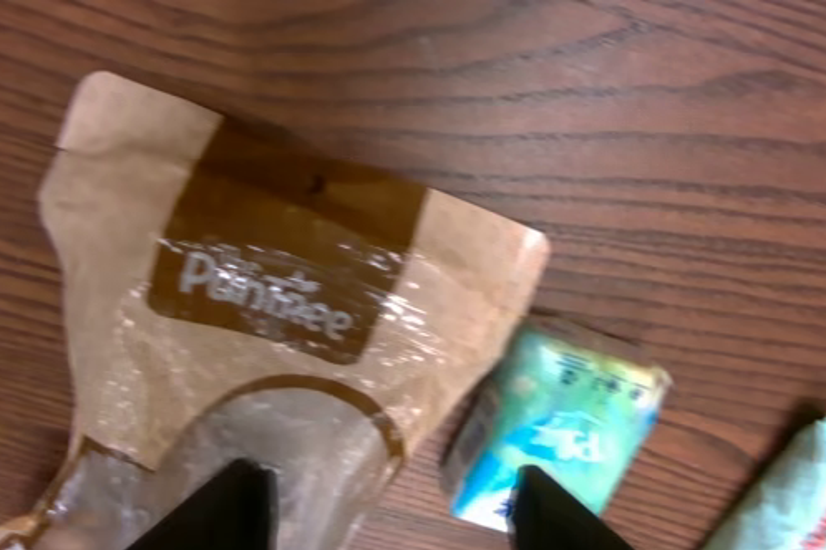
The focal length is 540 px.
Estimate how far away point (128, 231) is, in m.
0.156
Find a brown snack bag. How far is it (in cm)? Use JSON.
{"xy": [299, 292], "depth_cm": 16.7}
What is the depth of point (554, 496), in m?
0.079
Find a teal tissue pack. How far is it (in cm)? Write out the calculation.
Position in the image: (569, 398)
Edge pixels: (476, 398), (626, 469)
Apparent size = sqrt((626 - 476)**2 + (469 - 398)**2) = 166 px
True size ~ 5.5 cm
Distance from the camera = focal length * true size / apparent size = 540 * 5.5 / 166 = 17.9 cm
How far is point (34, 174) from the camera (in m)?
0.179
